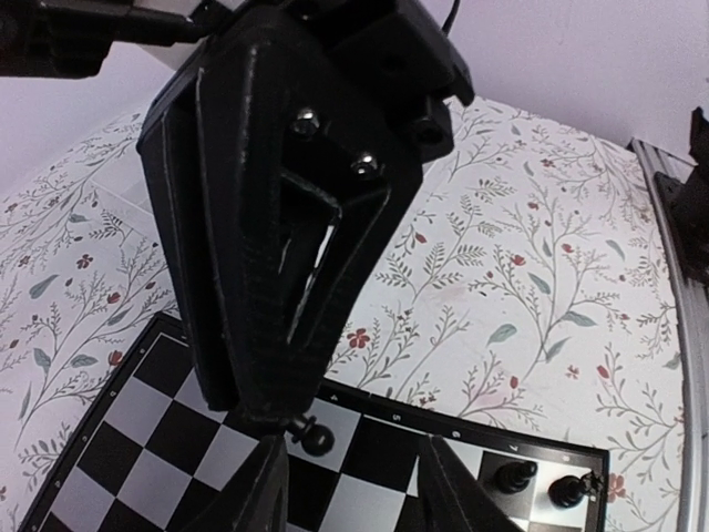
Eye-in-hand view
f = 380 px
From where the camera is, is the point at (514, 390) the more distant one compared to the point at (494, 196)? No
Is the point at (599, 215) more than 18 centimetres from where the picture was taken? Yes
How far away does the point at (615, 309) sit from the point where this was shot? Approximately 24.3 centimetres
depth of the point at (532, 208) Approximately 32.3 centimetres
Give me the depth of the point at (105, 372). Approximately 20.0 centimetres
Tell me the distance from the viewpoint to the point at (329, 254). Approximately 9.6 centimetres
